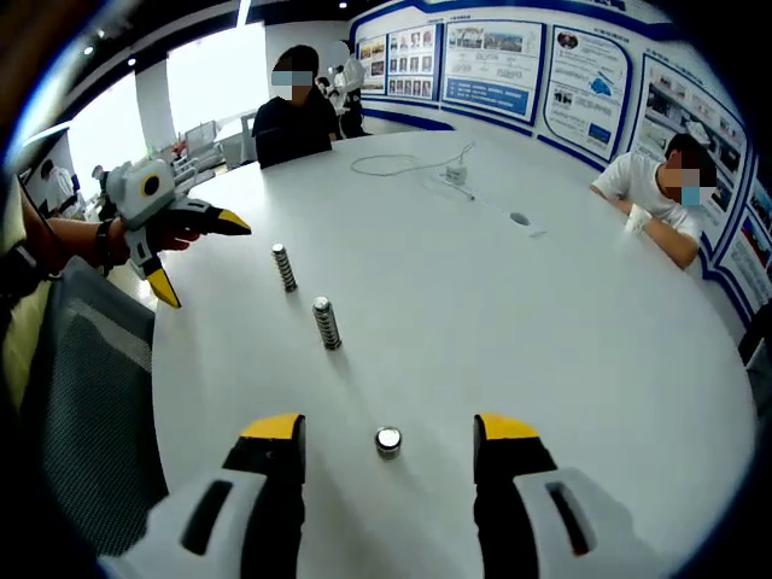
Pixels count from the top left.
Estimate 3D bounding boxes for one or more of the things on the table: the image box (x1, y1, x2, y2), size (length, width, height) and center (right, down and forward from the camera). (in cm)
1. small silver metal cylinder: [312, 297, 341, 350]; [1.4, 1.1, 5.8]; [-4.8, 3.1, 20.6] cm

